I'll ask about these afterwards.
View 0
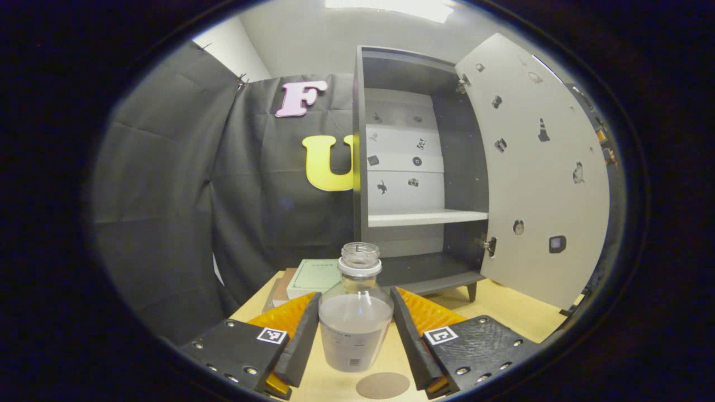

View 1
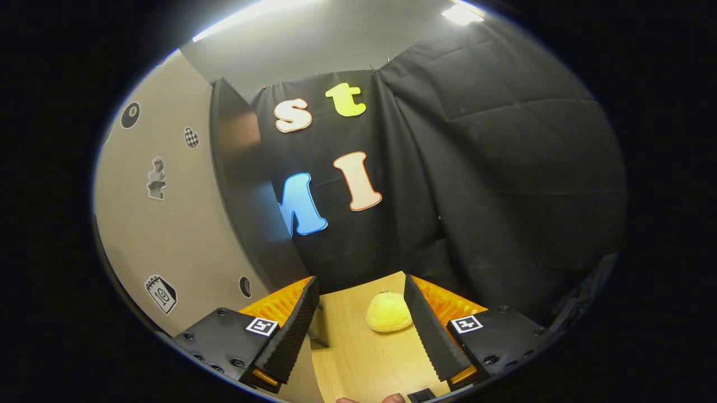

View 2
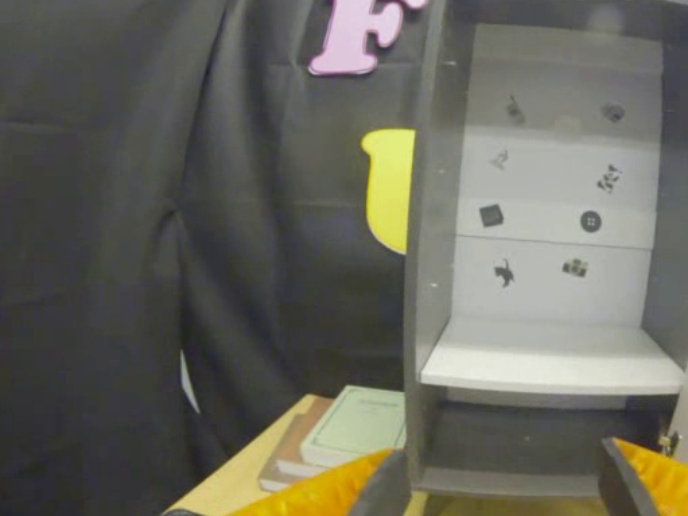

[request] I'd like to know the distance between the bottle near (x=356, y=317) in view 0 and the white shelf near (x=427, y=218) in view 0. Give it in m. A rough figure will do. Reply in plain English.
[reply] Straight-line distance, the bottle near (x=356, y=317) in view 0 to the white shelf near (x=427, y=218) in view 0: 0.35 m.
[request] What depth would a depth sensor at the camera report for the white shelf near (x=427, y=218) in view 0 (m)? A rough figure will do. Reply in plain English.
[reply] The distance between the lens and the white shelf near (x=427, y=218) in view 0 is 0.40 m.
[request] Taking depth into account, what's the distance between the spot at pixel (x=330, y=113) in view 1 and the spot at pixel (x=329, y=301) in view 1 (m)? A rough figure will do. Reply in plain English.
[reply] The Euclidean distance from the spot at pixel (x=330, y=113) in view 1 to the spot at pixel (x=329, y=301) in view 1 measures 1.02 m.
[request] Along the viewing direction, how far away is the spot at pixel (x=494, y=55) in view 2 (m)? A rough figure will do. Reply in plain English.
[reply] The picture puts the spot at pixel (x=494, y=55) in view 2 at a depth of 0.69 m.
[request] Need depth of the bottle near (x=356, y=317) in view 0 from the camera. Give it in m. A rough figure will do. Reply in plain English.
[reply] In camera coordinates, the bottle near (x=356, y=317) in view 0 has a depth of 0.09 m.
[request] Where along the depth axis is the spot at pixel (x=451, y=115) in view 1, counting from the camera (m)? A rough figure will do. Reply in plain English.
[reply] The distance from the camera to the spot at pixel (x=451, y=115) in view 1 comes out to 0.56 m.
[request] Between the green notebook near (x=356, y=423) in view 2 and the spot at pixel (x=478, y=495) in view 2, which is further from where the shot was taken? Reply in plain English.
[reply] For the spot at pixel (x=478, y=495) in view 2 versus the green notebook near (x=356, y=423) in view 2, the deeper object is the green notebook near (x=356, y=423) in view 2.
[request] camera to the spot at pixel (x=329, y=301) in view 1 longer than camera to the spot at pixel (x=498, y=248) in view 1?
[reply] yes
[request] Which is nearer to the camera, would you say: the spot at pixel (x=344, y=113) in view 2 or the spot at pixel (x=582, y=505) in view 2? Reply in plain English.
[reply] Looking at the spot at pixel (x=344, y=113) in view 2 and the spot at pixel (x=582, y=505) in view 2, the camera sits closer to the spot at pixel (x=582, y=505) in view 2.
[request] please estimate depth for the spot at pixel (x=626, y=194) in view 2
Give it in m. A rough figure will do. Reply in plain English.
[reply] Measured from the camera, the spot at pixel (x=626, y=194) in view 2 is 0.63 m away.
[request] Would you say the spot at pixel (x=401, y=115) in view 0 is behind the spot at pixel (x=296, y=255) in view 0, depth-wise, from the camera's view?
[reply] no
